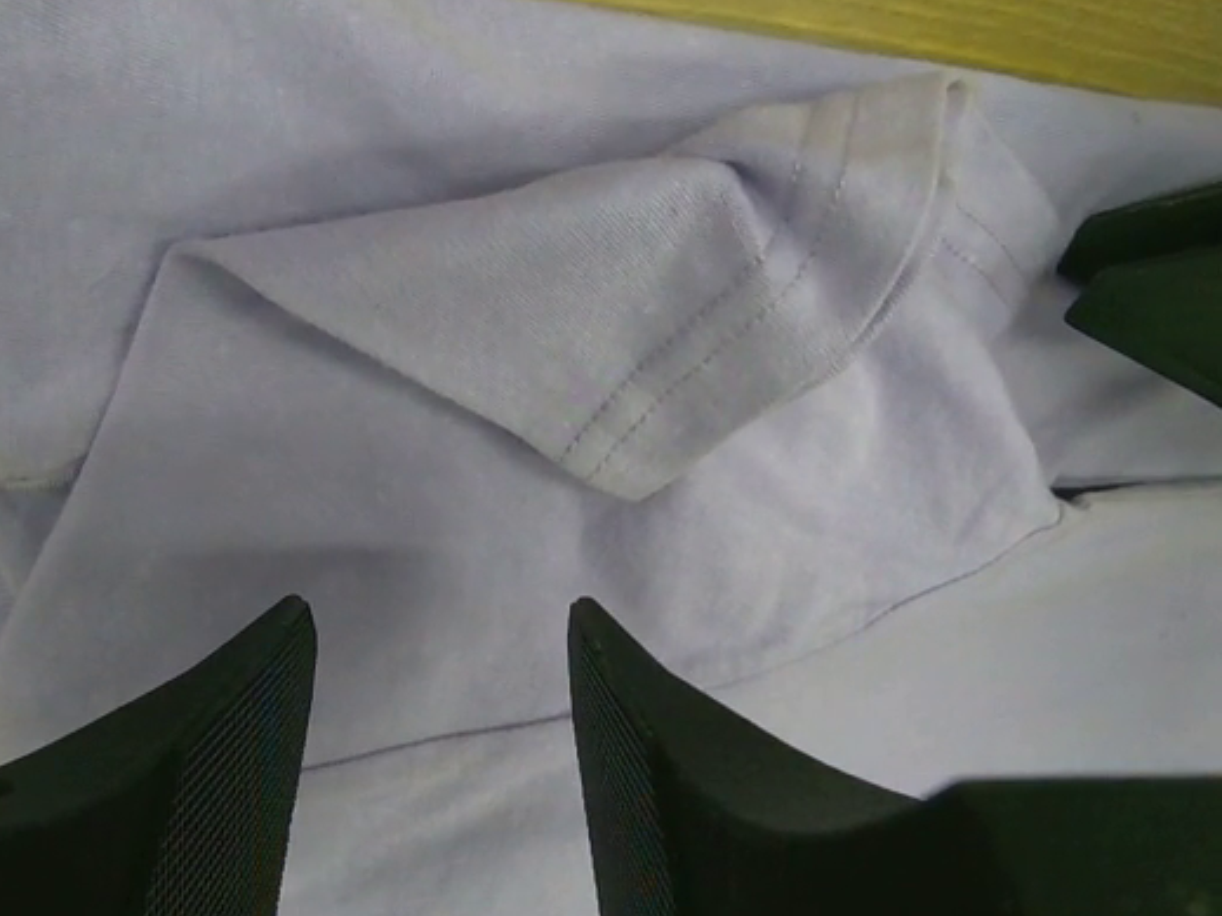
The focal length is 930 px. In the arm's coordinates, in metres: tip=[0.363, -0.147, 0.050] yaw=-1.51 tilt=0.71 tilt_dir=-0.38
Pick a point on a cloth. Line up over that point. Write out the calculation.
Cloth: pixel (215, 274)
Where the gripper would land: (386, 565)
Error right in the image ~ -0.029 m
Error up in the image ~ 0.054 m
Image right, in the arm's axes = (cos(yaw), sin(yaw)) = (cos(-1.51), sin(-1.51)) = (0.061, -0.998)
Image up, in the arm's axes = (-sin(yaw), cos(yaw)) = (0.998, 0.061)
Move = error right * image right + error up * image up = -0.029 * (0.061, -0.998) + 0.054 * (0.998, 0.061) = (0.052, 0.032) m
Goal = tip + move = (0.363, -0.147) + (0.052, 0.032) = (0.415, -0.115) m
Length of the move = sqrt(0.052**2 + 0.032**2) = 0.061 m
Lined up before the move (within 0.02 m)? 0.061 >= 0.02, so no
